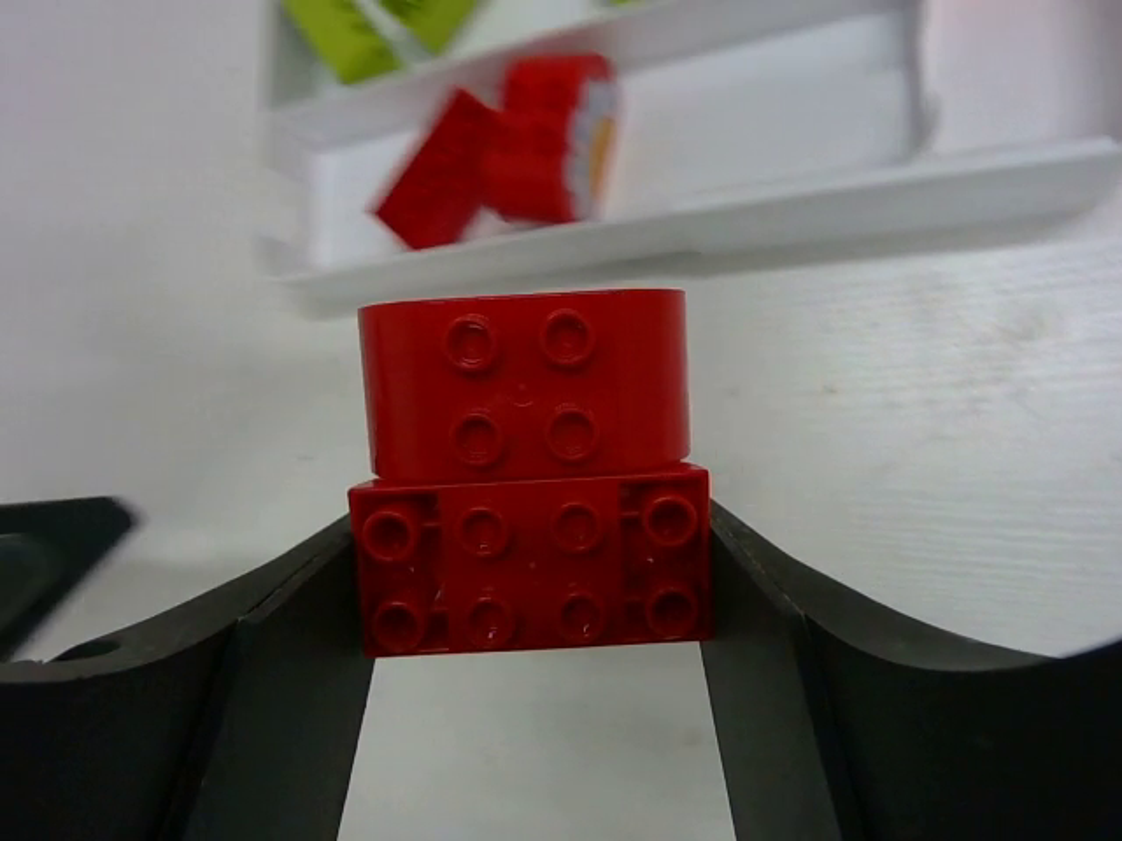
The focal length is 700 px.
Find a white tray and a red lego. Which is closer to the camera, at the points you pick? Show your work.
White tray: at (781, 130), depth ≈ 24.8 cm
Red lego: at (554, 561), depth ≈ 11.9 cm
Compare the depths: 11.9 < 24.8
Answer: red lego
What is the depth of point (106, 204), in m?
0.397
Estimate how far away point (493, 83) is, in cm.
27.8
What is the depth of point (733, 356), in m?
0.251
